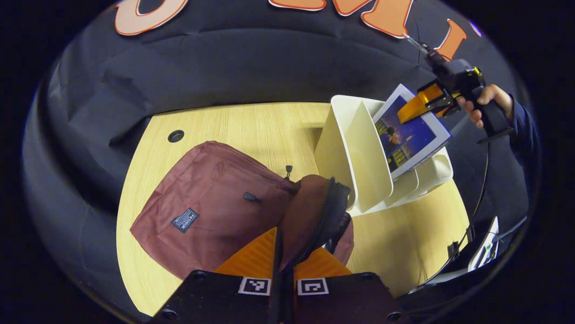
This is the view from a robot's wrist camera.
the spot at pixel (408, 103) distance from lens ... 24.6 cm
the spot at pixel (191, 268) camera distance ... 21.6 cm
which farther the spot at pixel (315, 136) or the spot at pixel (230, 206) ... the spot at pixel (315, 136)
